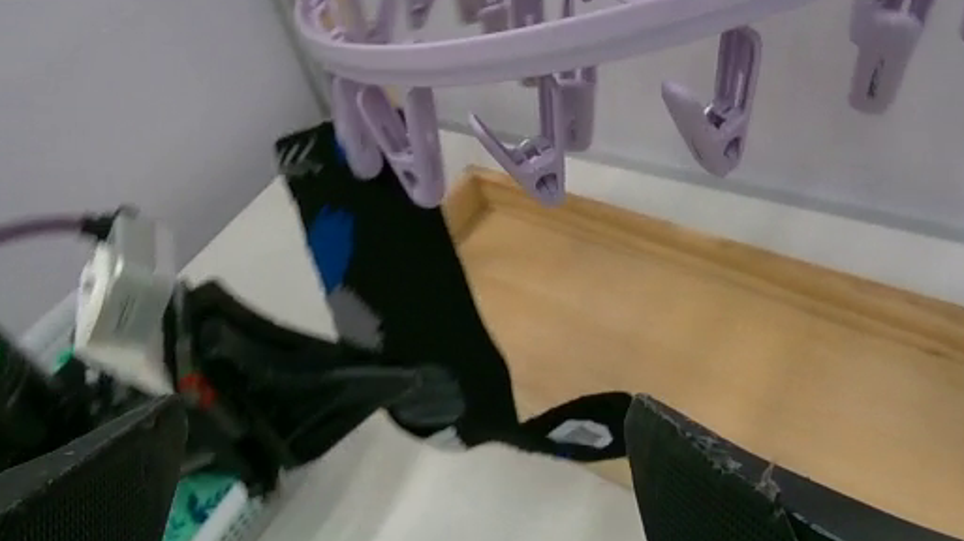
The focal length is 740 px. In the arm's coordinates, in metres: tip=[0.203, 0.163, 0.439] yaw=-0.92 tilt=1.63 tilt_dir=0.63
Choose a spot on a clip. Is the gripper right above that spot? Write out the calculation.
Clip: pixel (895, 0)
Going straight down, the gripper lands: below the image
Offset right in the image ≈ 0.166 m
Offset up in the image ≈ 0.160 m
Image right, in the arm's axes = (cos(yaw), sin(yaw)) = (cos(-0.92), sin(-0.92)) = (0.606, -0.796)
Image up, in the arm's axes = (-sin(yaw), cos(yaw)) = (0.796, 0.606)
Move = offset right × image right + offset up × image up = 0.166 × (0.606, -0.796) + 0.160 × (0.796, 0.606) = (0.228, -0.035) m
Goal = tip + move = (0.203, 0.163) + (0.228, -0.035) = (0.431, 0.128) m
Distance to move = √(0.228² + (-0.035)²) = 0.231 m
Lined up (within 0.02 m)? 0.231 ≥ 0.02, so no
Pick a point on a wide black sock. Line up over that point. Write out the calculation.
Wide black sock: pixel (386, 254)
Going straight down, the gripper lands: below the image
Offset right in the image ≈ -0.044 m
Offset up in the image ≈ 0.188 m
Image right, in the arm's axes = (cos(yaw), sin(yaw)) = (cos(-0.92), sin(-0.92)) = (0.606, -0.796)
Image up, in the arm's axes = (-sin(yaw), cos(yaw)) = (0.796, 0.606)
Move = offset right × image right + offset up × image up = -0.044 × (0.606, -0.796) + 0.188 × (0.796, 0.606) = (0.123, 0.149) m
Goal = tip + move = (0.203, 0.163) + (0.123, 0.149) = (0.326, 0.312) m
Distance to move = √(0.123² + 0.149²) = 0.193 m
Already lined up (within 0.02 m)? 0.193 ≥ 0.02, so no
